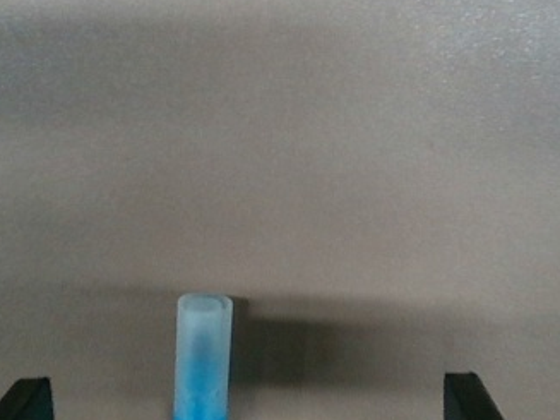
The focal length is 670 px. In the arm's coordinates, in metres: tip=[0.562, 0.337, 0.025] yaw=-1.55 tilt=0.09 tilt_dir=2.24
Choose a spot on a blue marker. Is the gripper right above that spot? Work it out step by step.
Blue marker: pixel (204, 326)
Where the gripper would land: (262, 332)
Error right in the picture: about -0.015 m
Error up in the picture: about 0.005 m
Picture right, in the arm's axes = (cos(yaw), sin(yaw)) = (cos(-1.55), sin(-1.55)) = (0.021, -1.000)
Picture up, in the arm's axes = (-sin(yaw), cos(yaw)) = (1.000, 0.021)
Move = error right * picture right + error up * picture up = -0.015 * (0.021, -1.000) + 0.005 * (1.000, 0.021) = (0.005, 0.015) m
Goal = tip + move = (0.562, 0.337) + (0.005, 0.015) = (0.567, 0.352) m
Distance to move = sqrt(0.005^2 + 0.015^2) = 0.016 m
Lined up (within 0.02 m)? 0.016 < 0.02, so yes
